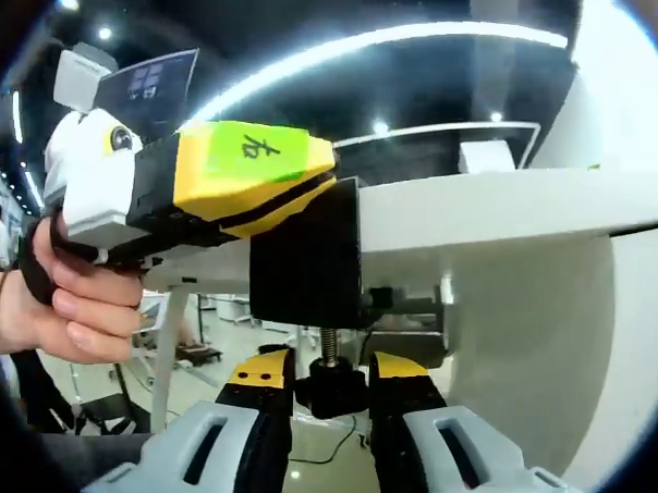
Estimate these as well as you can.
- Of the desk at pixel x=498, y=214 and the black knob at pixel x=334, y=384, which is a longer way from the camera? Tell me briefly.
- The black knob is more distant.
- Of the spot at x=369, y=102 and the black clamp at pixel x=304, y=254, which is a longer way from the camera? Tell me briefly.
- The spot at x=369, y=102 is more distant.
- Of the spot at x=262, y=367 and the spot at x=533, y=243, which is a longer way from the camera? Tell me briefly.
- The spot at x=262, y=367 is more distant.
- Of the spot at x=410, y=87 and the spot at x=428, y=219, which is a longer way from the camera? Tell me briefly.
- The spot at x=410, y=87 is more distant.
